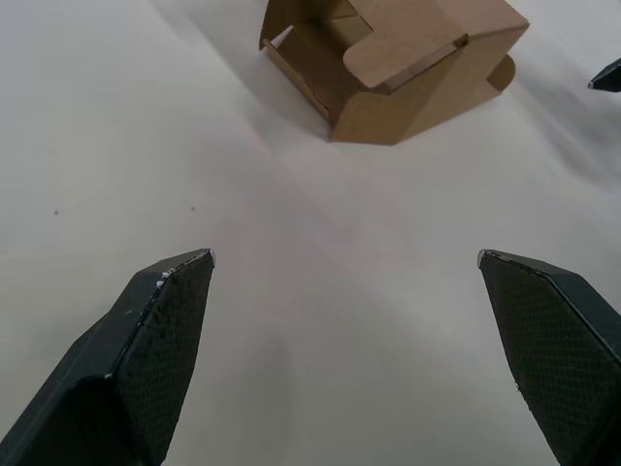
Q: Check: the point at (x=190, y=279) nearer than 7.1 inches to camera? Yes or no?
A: Yes.
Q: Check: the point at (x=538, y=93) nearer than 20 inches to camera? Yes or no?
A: Yes.
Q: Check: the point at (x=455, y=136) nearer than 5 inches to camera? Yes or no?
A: No.
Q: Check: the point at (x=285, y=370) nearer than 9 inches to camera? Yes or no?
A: Yes.
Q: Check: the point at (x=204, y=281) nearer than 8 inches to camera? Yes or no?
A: Yes.
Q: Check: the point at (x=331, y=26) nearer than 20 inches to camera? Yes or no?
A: Yes.
